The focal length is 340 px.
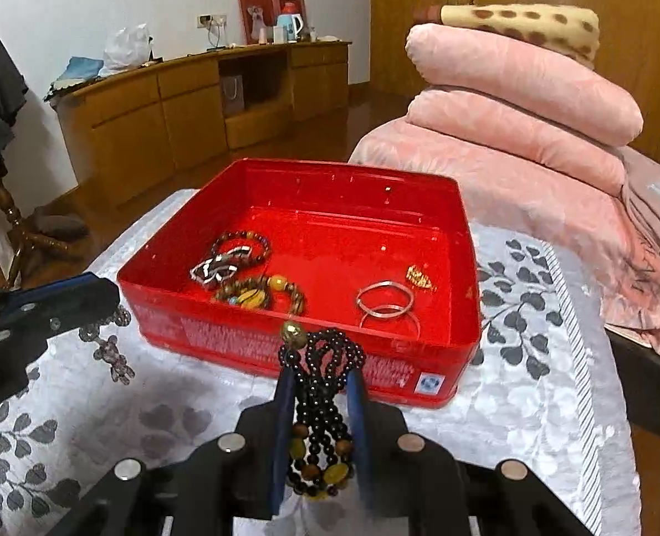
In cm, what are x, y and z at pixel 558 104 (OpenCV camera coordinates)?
(54.6, -40.4, 61.1)

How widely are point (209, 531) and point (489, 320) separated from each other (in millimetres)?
277

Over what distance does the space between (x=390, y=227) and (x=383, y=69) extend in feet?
12.674

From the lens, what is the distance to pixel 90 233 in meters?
1.332

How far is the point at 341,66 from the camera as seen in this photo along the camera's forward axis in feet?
7.952

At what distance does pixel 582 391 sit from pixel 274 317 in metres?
0.247

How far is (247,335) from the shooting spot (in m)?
0.201

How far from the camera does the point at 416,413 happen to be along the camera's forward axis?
207 mm

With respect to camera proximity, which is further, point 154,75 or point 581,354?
point 154,75

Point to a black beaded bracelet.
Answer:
(319,376)

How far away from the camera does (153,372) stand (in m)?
0.227

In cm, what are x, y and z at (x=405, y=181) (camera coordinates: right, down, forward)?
(8.1, -9.4, 35.3)

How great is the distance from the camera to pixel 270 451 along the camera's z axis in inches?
2.69

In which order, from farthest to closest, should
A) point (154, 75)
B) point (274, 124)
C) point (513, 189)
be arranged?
point (274, 124) → point (154, 75) → point (513, 189)

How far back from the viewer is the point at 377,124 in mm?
2402

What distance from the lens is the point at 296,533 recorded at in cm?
14.5

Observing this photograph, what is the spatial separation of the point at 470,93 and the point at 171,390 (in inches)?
35.44

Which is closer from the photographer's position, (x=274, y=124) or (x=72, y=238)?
(x=72, y=238)
